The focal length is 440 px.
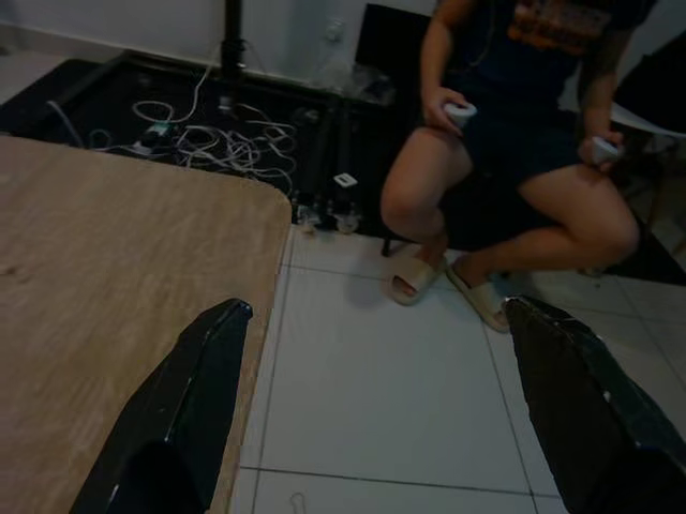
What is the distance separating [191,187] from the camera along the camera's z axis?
26.7 centimetres

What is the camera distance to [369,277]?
4.094 feet

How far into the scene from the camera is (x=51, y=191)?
24.8cm

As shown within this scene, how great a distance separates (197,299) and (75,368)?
2.27 inches

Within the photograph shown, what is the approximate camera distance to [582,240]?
98.0 cm

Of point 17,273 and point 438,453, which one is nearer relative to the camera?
point 17,273

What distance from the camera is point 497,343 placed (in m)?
1.173

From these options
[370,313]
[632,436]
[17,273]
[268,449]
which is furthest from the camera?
[370,313]

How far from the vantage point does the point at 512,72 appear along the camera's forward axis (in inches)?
38.95

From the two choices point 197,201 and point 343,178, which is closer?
point 197,201

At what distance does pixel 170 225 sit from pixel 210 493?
0.194 meters

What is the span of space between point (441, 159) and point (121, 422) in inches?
36.73

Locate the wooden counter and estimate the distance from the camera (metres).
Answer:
(108,300), 0.206 metres

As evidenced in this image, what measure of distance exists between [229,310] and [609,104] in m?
1.209

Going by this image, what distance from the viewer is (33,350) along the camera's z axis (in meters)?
0.181

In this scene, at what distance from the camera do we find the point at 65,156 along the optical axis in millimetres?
268

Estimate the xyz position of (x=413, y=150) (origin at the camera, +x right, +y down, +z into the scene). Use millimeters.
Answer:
(139, -224, 946)

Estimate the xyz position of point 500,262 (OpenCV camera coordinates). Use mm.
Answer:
(404, 23, 1170)
